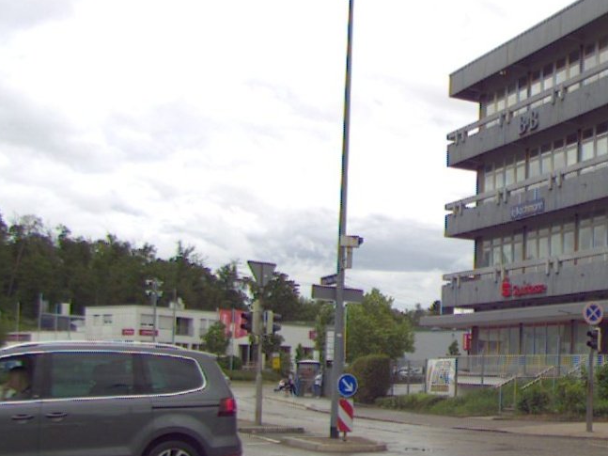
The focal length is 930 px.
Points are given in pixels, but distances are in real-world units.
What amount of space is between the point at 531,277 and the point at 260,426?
1334 inches

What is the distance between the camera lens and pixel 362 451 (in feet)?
50.7

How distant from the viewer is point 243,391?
1126cm

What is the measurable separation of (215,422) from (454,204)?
136 ft

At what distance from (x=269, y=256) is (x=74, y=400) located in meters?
14.7

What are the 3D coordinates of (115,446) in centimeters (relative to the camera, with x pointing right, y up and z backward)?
(-206, -233, -1060)

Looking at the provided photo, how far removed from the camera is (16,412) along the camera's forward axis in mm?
10333

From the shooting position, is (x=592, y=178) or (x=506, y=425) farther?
(x=592, y=178)

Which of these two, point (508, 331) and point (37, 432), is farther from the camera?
point (508, 331)

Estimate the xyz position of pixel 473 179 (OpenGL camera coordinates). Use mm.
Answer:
(9576, 2701, -52337)

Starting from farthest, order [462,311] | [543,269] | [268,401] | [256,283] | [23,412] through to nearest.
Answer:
1. [462,311]
2. [543,269]
3. [256,283]
4. [268,401]
5. [23,412]

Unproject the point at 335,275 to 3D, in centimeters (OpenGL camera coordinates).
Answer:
(66, -92, -1931)

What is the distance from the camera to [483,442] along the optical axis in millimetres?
17756

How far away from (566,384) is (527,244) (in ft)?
59.1

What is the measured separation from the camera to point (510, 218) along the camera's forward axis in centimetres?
4794

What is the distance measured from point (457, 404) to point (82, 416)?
85.5 ft

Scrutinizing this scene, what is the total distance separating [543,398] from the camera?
100.0 feet

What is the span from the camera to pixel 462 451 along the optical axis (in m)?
15.5

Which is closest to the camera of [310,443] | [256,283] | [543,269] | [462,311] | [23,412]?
[23,412]

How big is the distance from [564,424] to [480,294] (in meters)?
23.6

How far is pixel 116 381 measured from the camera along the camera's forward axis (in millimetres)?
10722

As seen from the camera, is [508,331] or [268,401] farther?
[508,331]

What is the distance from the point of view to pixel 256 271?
24.9m
